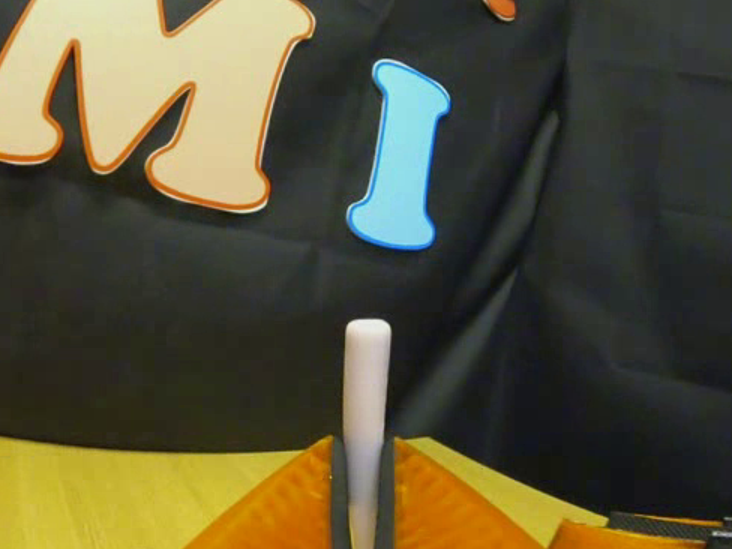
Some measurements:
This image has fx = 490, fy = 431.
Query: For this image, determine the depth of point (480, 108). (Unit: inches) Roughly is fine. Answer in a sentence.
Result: The estimated depth of point (480, 108) from the camera is 30 in.
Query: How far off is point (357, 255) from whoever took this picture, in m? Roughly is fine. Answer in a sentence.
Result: From the viewpoint of this photo, point (357, 255) is 0.66 m away.
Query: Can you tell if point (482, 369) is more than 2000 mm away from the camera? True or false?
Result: false
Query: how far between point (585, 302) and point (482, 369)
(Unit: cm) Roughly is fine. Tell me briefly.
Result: distance from point (585, 302) to point (482, 369) is roughly 25 cm
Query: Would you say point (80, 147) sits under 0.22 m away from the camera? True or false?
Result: false
